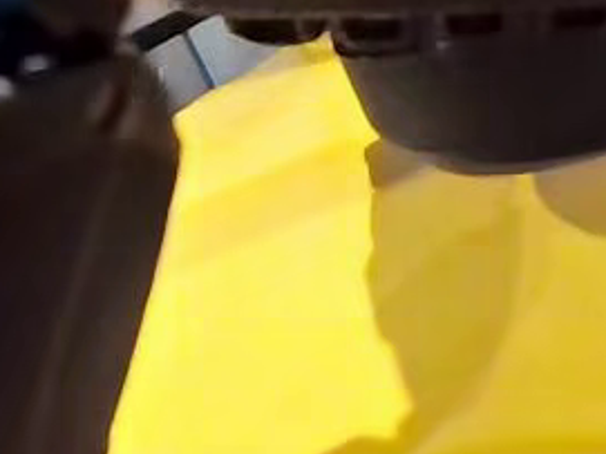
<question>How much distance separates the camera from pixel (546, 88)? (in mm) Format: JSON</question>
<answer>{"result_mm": 124}</answer>
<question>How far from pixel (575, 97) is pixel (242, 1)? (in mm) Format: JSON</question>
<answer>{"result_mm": 83}</answer>
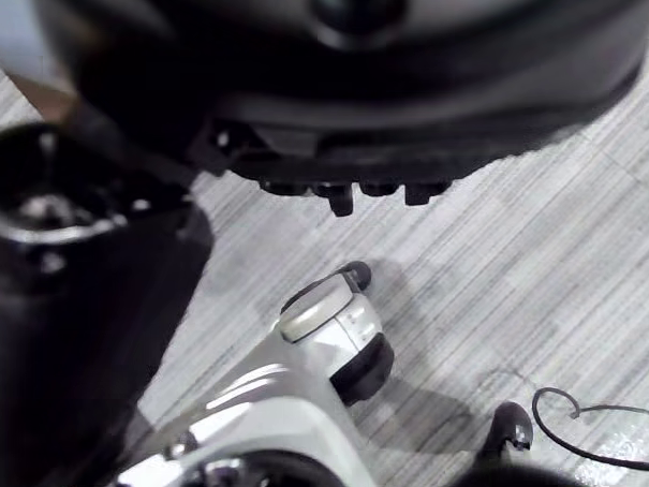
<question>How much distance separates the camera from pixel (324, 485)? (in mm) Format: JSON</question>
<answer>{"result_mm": 129}</answer>
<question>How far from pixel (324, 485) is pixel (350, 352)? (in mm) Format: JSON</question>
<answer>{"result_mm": 186}</answer>
